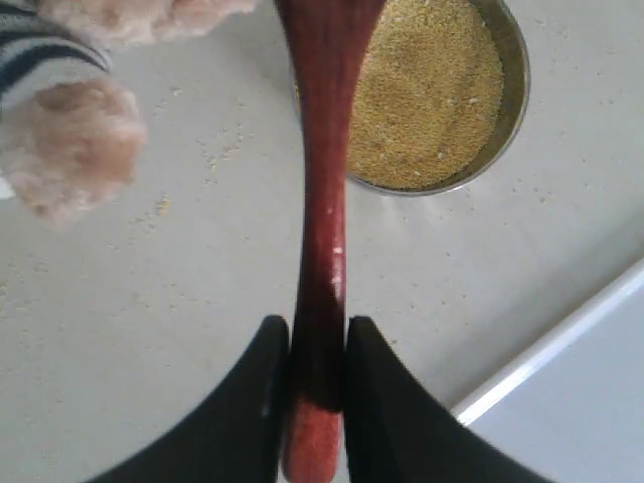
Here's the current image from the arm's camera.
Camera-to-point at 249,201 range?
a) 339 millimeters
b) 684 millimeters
a
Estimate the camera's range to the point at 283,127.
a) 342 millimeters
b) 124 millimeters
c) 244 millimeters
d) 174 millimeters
a
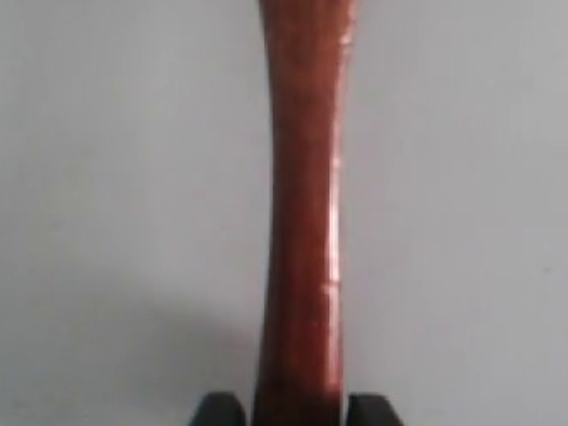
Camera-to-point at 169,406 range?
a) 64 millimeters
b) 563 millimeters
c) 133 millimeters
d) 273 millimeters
c
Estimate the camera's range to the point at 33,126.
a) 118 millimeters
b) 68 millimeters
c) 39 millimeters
a
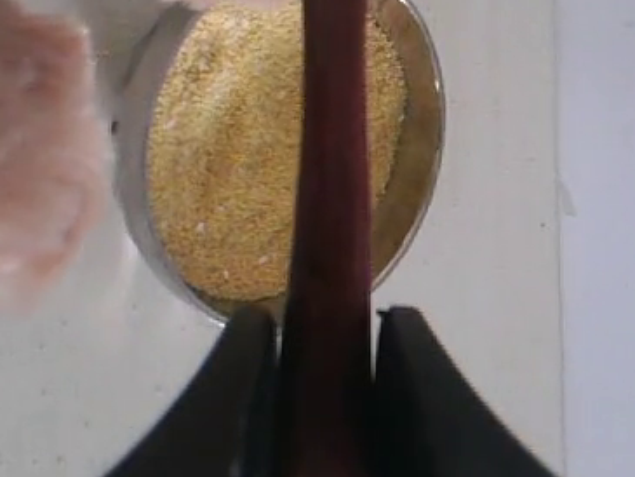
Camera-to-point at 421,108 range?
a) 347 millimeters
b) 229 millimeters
a
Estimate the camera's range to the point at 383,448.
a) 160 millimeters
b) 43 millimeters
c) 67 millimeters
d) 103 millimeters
d
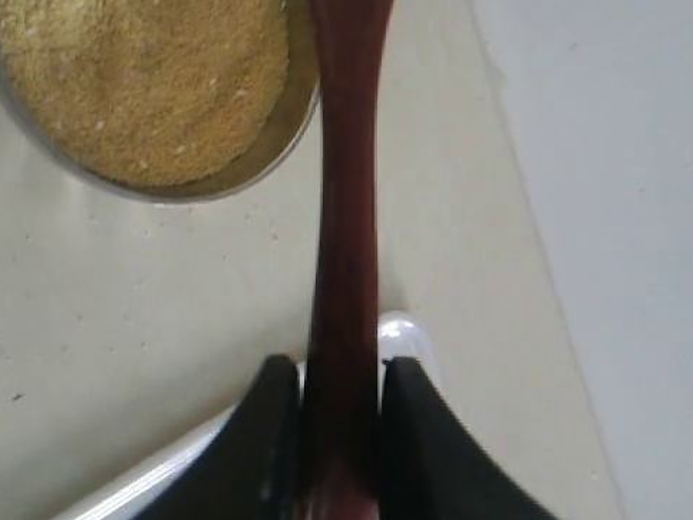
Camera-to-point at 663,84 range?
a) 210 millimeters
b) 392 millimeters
b
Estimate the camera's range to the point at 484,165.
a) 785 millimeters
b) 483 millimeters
b
